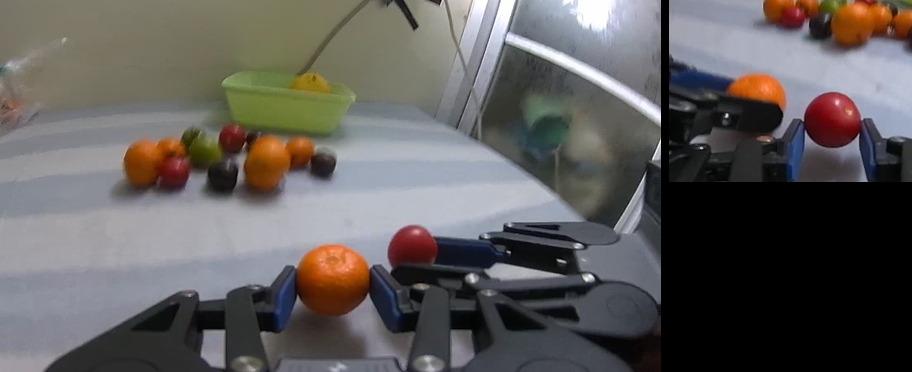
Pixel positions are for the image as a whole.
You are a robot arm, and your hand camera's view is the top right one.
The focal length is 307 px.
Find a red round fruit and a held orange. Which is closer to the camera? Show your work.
Red round fruit: pixel (832, 125), depth ≈ 13.6 cm
Held orange: pixel (757, 89), depth ≈ 17.4 cm
Comparison: 13.6 < 17.4
Closer to the camera: red round fruit
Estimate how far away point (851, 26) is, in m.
0.276
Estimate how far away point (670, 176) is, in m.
0.072
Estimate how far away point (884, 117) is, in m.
0.200
